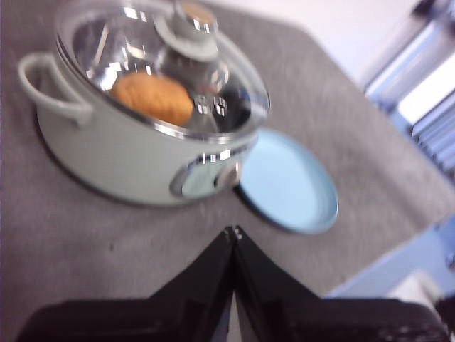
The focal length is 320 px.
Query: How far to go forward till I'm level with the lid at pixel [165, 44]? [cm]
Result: 24.8 centimetres
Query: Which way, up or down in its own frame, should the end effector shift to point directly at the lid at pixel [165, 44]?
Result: up
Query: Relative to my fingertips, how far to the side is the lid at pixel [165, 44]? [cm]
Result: left: 7.0 centimetres
